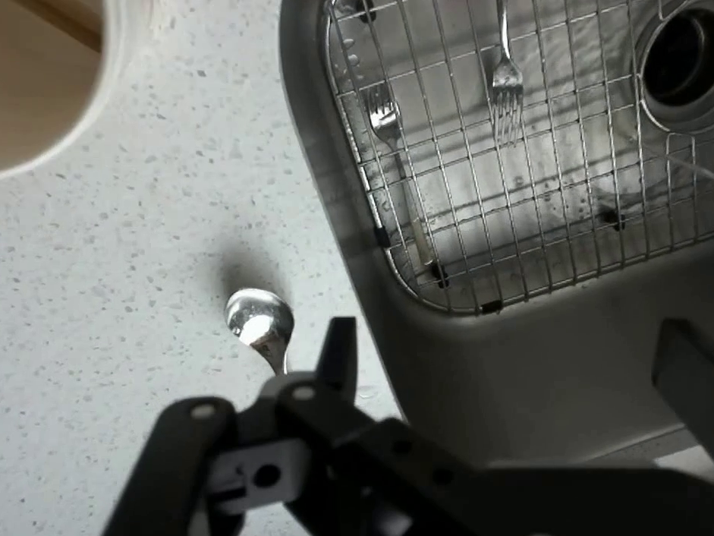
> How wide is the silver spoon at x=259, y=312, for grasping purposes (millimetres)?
Approximately 39 millimetres.
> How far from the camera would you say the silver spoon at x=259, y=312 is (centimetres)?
Approximately 28.5 centimetres.
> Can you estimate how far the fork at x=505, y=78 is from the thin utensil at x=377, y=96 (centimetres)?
Approximately 11.0 centimetres.
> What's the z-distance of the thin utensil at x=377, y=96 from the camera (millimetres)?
Approximately 472 millimetres.
